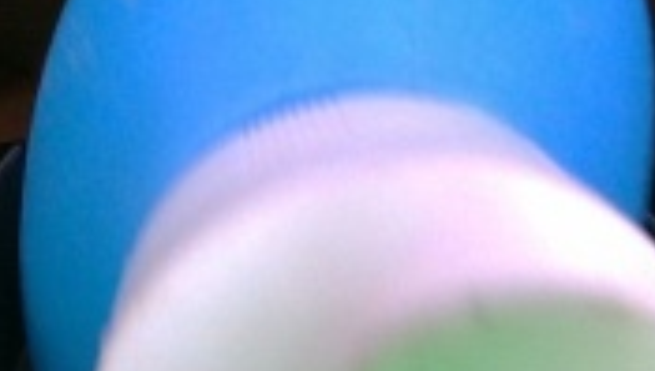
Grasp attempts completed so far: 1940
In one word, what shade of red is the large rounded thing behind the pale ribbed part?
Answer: Blue
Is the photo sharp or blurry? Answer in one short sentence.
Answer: The photo is blurry, with the nearest parts out of focus.
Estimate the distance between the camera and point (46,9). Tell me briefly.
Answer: 0.210 metres, roughly.
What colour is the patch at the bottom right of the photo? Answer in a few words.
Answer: A soft, muted green
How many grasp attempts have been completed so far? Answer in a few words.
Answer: 1940 grasp attempts
